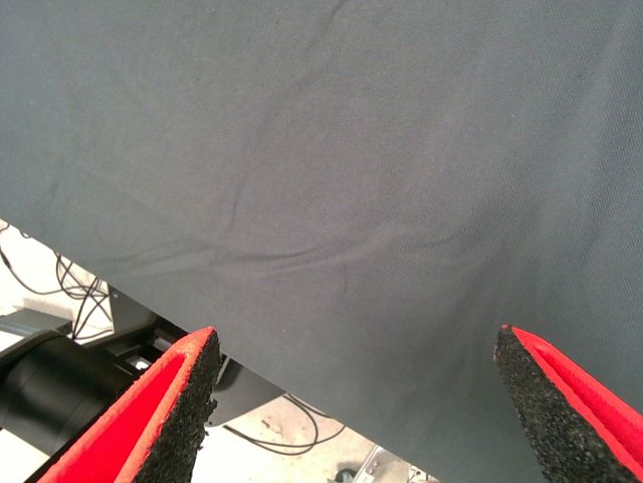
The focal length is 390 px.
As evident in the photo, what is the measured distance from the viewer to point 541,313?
0.678 feet

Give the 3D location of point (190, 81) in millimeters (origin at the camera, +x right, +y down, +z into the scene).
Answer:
(-75, -94, 216)

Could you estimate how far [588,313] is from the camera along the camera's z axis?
0.202 metres

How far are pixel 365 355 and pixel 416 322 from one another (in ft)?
0.122

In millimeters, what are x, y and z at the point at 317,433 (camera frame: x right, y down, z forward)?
(-21, 618, 1295)

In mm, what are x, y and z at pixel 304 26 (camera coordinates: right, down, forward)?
(-10, -115, 199)

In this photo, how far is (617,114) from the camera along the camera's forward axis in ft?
0.593

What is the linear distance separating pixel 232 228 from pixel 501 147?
15.4 centimetres

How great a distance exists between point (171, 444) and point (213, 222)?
176 millimetres

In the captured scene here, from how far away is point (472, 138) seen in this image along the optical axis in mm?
195

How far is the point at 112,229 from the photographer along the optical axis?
0.246 m

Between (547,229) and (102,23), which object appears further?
(102,23)

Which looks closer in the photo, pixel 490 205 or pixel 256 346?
pixel 490 205

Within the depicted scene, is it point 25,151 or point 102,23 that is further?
point 25,151

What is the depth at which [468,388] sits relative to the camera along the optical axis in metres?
0.223

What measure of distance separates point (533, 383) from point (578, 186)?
148 mm

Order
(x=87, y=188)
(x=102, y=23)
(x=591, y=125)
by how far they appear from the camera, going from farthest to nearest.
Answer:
1. (x=87, y=188)
2. (x=102, y=23)
3. (x=591, y=125)

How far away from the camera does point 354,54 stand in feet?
0.648

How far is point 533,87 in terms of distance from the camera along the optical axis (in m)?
0.185

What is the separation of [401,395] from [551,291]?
103 millimetres

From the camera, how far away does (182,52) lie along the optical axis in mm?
213

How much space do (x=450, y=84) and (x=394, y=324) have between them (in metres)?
0.132

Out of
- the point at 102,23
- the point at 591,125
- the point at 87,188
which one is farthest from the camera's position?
the point at 87,188
